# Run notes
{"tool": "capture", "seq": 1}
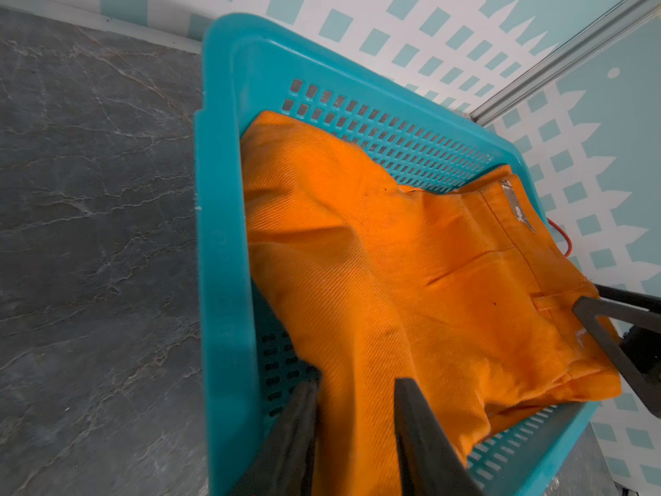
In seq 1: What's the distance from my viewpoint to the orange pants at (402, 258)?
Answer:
10.5 inches.
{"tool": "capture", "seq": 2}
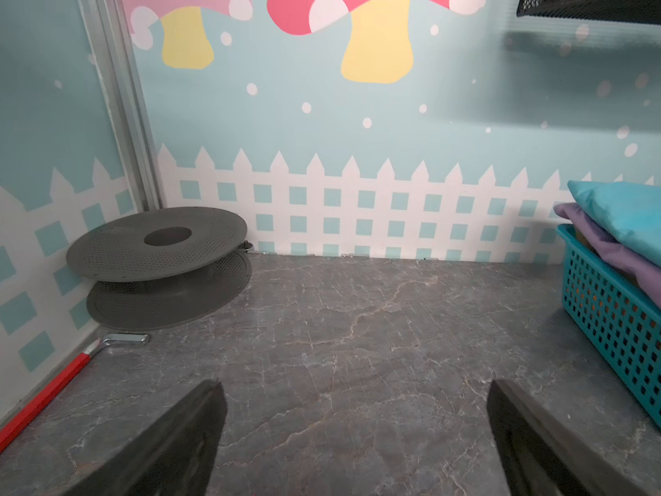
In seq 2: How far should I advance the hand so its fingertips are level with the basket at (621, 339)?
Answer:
6.1 inches.
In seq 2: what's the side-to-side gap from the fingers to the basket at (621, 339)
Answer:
Right 11.2 inches.
